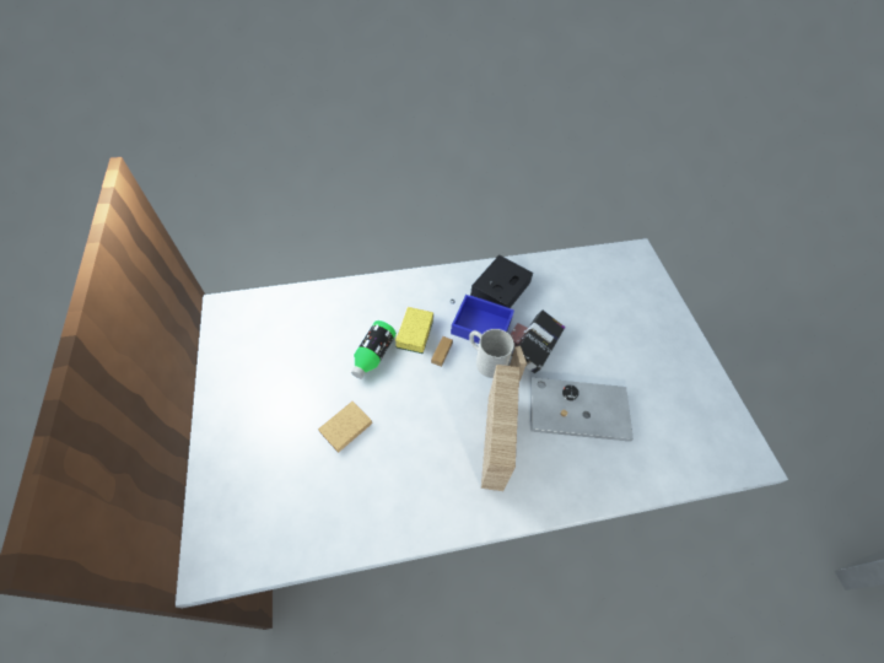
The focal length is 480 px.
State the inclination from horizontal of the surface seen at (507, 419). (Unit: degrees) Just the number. 0
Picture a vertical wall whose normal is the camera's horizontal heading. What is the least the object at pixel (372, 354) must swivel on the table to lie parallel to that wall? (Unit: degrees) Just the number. 67
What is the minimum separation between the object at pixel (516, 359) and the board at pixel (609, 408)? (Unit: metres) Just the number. 0.024
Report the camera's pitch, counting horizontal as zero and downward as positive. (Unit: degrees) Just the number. 56
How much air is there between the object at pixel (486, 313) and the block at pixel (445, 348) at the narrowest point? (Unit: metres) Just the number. 0.024
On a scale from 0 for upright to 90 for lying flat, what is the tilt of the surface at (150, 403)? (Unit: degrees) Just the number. 0
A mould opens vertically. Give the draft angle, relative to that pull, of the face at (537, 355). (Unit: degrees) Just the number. 72
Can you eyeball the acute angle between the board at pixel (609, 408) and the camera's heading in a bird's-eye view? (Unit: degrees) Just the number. 87
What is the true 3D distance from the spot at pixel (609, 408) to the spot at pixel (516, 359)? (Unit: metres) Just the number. 0.235
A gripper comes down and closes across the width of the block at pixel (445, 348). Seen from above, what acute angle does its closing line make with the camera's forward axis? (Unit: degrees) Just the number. 68
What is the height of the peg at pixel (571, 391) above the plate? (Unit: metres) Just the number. 0.010
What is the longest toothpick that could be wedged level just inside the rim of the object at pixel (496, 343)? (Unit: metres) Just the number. 0.072
